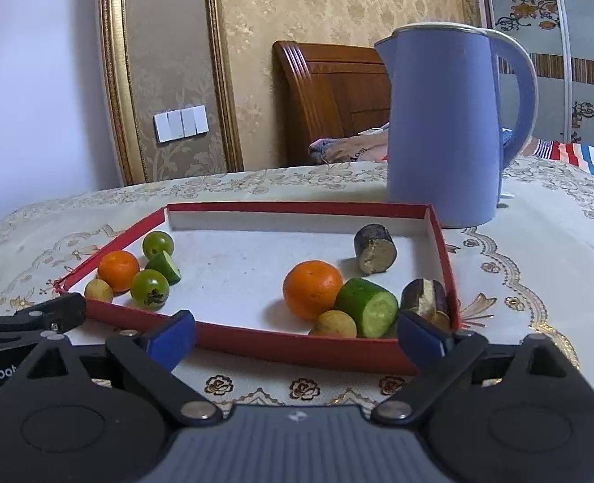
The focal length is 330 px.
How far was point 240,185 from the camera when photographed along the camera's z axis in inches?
22.39

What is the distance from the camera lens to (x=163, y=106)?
0.903m

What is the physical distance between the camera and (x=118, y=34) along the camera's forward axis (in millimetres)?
720

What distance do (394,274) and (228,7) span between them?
1141 mm

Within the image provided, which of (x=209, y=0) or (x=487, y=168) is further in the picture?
(x=209, y=0)

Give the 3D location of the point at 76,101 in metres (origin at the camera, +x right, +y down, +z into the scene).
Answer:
(-0.673, -0.423, 0.789)

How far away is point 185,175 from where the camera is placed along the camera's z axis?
1023mm

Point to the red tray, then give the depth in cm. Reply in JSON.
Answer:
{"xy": [288, 352], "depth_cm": 19.1}

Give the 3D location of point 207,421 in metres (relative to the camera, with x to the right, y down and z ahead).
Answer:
(-0.017, 0.034, 0.055)

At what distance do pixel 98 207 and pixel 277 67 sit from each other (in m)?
0.912

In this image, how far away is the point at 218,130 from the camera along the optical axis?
105.0 cm

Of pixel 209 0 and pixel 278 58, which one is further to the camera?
pixel 278 58

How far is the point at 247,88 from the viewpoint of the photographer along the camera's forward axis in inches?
43.58

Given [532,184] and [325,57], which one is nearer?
[532,184]

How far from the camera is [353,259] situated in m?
0.304

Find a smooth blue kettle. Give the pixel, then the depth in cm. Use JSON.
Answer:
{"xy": [445, 128], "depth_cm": 32.1}

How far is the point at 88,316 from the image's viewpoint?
0.245 meters

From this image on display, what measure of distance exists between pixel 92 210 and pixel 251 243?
400mm

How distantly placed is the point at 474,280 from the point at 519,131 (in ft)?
0.757
